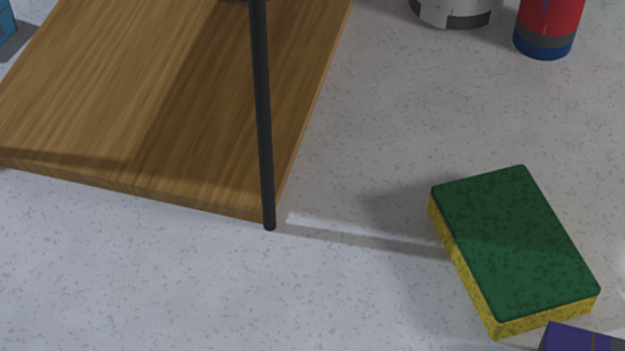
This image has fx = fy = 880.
Input: Could you tell me how far apart the spot at (x=330, y=313) and the sponge located at (x=511, y=251) really are? I need it in centimetres. Number only.
Output: 13
Input: How much distance separates the camera from the sponge located at (x=511, y=251)? I need it in centimetres. Number only.
Output: 58
Input: Work out how far the spot at (x=439, y=191) is from the camera's viewpoint. I need it in centimetres. Number only.
Output: 61
Input: Tell me how far into the scene the spot at (x=101, y=115) sits, measured from the camera. I need it in centimetres. Number only.
Output: 68
Input: How far do you reckon the spot at (x=439, y=191) is from the spot at (x=403, y=318)? I need it in centimetres. Number only.
Output: 9
Input: From this vantage point, how far off is the spot at (x=291, y=155)? I need it in centimetres. Number only.
Output: 65
Input: Give the 3D distance separating the spot at (x=101, y=115) and the spot at (x=291, y=155). I need it in centimetres. Number only.
Output: 15
